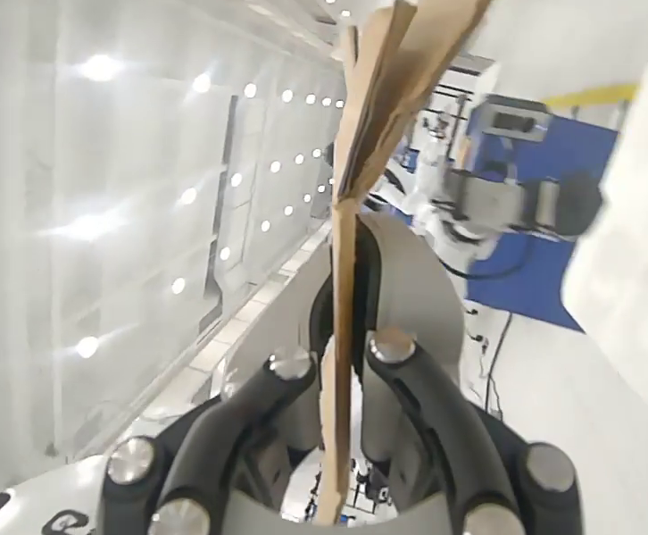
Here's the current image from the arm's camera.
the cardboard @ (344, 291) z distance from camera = 0.107 m
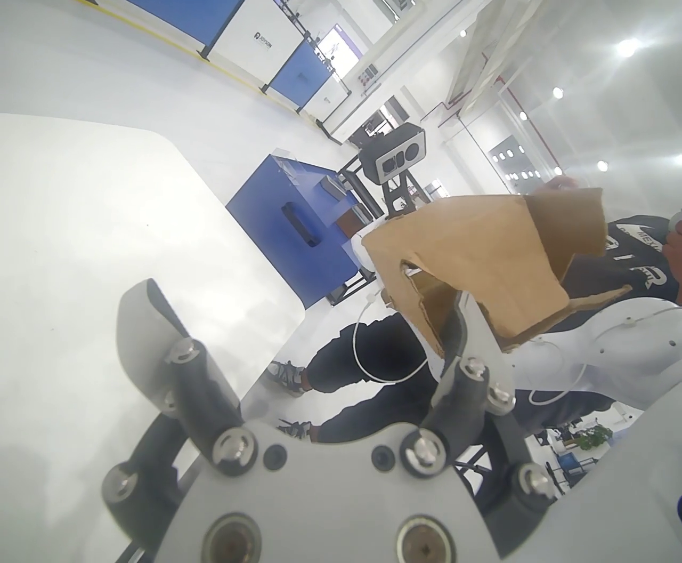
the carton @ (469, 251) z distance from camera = 0.125 m
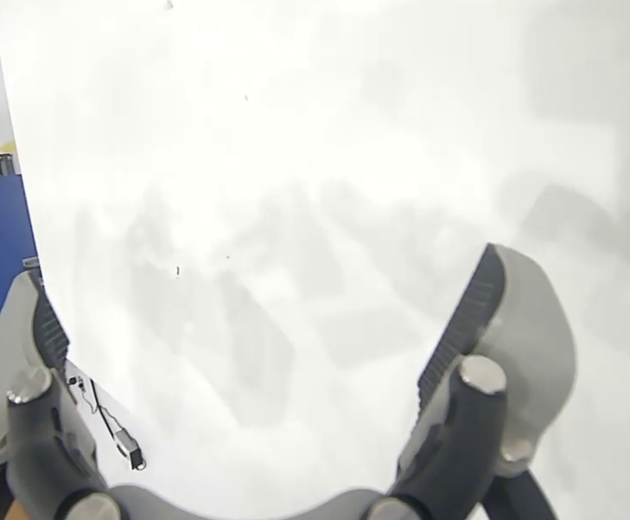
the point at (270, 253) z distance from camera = 0.269 m
